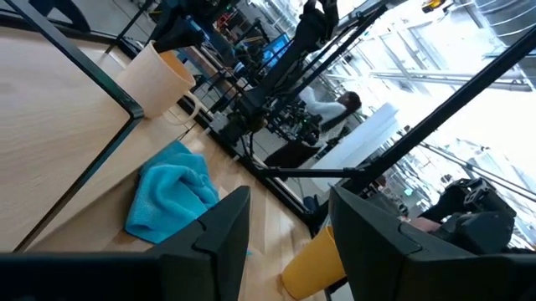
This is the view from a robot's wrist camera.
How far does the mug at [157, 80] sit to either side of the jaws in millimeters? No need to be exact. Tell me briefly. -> Close to 176 mm left.
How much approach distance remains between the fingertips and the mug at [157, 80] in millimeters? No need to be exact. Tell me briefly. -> It's 310 mm.
